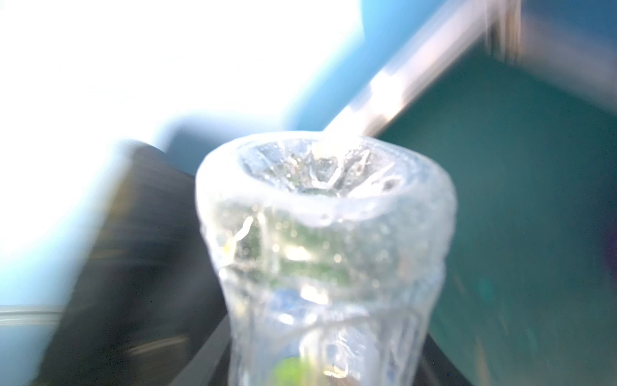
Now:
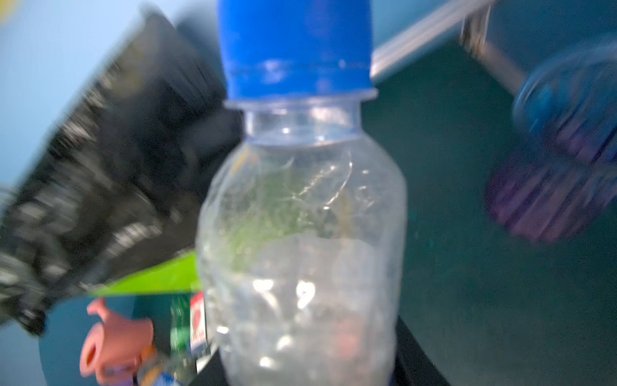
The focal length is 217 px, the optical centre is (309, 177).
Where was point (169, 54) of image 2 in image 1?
[130, 223]
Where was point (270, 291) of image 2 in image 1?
moved
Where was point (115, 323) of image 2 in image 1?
out of view
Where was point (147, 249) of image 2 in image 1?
out of view
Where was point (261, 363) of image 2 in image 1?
moved
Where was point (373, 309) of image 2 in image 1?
moved
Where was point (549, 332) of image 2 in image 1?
out of view
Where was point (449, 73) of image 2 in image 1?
[478, 95]
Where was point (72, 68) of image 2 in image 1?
[82, 205]
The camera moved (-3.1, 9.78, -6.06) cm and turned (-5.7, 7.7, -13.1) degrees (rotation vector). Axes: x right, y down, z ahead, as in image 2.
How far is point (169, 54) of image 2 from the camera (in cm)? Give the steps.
Same point in image 1: (130, 223)
Lens distortion: small, but non-square pixels can throw off triangulation
Estimated depth ≈ 21.9 cm
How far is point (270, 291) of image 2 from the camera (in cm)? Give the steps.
Same point in image 1: it moved, so can't triangulate
Estimated depth ≈ 7.3 cm
